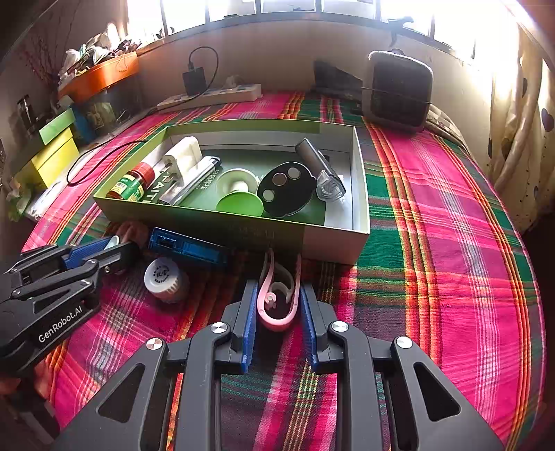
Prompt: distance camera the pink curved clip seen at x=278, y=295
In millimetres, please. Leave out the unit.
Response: 120

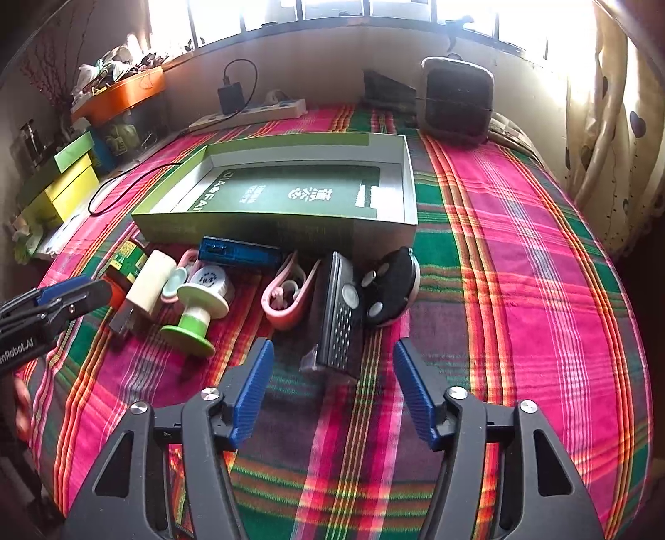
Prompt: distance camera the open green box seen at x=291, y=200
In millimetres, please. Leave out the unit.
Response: 218

